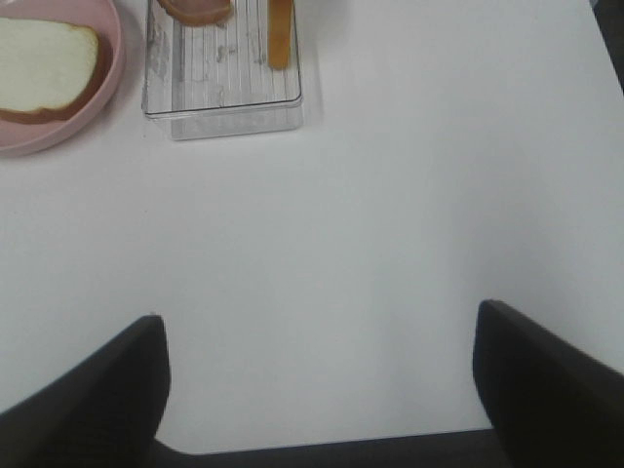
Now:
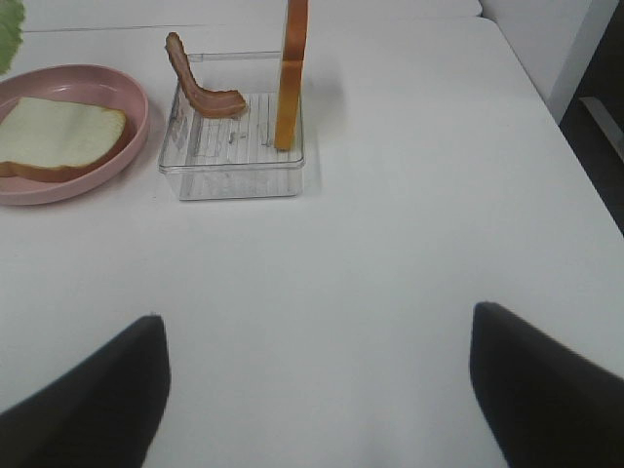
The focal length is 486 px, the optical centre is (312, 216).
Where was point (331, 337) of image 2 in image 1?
[339, 291]
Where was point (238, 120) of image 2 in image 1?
[224, 28]
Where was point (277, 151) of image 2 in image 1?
[272, 70]
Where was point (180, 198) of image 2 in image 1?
[172, 138]
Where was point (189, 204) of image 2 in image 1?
[182, 144]
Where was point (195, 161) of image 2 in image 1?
[182, 91]
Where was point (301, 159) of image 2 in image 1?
[299, 96]
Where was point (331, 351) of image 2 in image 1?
[339, 305]
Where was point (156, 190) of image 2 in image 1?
[145, 128]
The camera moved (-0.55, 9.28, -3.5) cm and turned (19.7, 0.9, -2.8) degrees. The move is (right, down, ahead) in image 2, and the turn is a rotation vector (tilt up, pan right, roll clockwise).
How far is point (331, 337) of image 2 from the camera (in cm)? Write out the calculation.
Match in image 1: (339, 291)
Lens distortion: small
Corrected for the turn = (339, 291) rotated by (-19.7, -0.9, 2.8) degrees = (326, 481)
Parallax in y = 481 - 337 = 144 px
Pixels from centre = 481 - 216 = 265 px
Depth = (focal length * move down - pixels from centre * move ahead) / parallax = (486 * 9.28 - 265 * (-3.5)) / 144 = (4510.08 - (-927.5)) / 144 = 5437.58 / 144 = 37.8 cm
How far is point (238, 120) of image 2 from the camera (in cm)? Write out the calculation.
Match in image 1: (224, 28)
Lens distortion: small
Corrected for the turn = (224, 28) rotated by (-19.7, -0.9, 2.8) degrees = (227, 200)
Parallax in y = 200 - 120 = 80 px
Pixels from centre = 200 - 216 = -16 px
Depth = (focal length * move down - pixels from centre * move ahead) / parallax = (486 * 9.28 - (-16) * (-3.5)) / 80 = (4510.08 - 56) / 80 = 4454.08 / 80 = 55.7 cm
